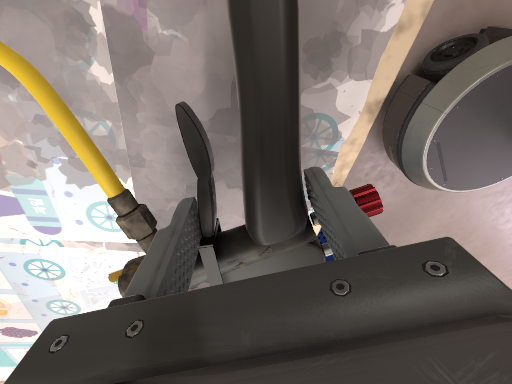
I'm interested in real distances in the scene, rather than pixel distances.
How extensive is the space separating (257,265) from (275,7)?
0.12 m

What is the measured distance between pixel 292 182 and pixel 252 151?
26 mm

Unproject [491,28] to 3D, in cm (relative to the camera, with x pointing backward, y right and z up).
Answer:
(-77.5, 73.5, 51.0)

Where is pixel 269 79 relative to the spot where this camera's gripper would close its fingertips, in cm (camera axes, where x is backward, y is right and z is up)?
(5.1, 0.8, 4.9)

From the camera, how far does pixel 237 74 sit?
0.352 feet

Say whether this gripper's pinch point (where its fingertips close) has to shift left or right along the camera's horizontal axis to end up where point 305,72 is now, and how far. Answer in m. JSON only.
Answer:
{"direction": "right", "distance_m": 0.038}

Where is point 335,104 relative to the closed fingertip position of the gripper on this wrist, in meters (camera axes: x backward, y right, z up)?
(-0.044, 0.065, 0.072)

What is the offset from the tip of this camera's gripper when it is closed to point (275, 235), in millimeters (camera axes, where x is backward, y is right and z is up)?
(17, 13, -21)

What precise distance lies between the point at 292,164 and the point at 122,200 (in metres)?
0.09

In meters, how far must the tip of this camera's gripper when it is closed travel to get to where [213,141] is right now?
0.08

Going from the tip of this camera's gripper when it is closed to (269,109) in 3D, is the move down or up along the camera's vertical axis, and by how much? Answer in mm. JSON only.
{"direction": "up", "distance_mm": 38}

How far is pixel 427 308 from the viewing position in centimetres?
4.8

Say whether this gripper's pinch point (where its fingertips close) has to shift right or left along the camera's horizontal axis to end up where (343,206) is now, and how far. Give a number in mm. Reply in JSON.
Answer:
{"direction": "right", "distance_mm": 39}

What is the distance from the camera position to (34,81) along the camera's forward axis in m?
0.12

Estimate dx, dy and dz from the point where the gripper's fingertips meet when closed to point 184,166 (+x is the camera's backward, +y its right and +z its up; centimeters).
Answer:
(-6.7, -6.1, 2.5)

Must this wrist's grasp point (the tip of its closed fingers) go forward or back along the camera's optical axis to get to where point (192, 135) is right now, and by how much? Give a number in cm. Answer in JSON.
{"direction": "back", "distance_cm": 3.5}

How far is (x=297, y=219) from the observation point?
0.13 m

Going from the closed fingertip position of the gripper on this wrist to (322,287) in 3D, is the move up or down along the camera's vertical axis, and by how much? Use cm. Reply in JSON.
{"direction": "down", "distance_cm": 1.9}

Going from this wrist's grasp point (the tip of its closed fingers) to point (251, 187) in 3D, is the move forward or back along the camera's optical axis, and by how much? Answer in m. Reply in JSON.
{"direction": "back", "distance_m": 0.027}

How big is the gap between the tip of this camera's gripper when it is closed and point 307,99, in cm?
9.4
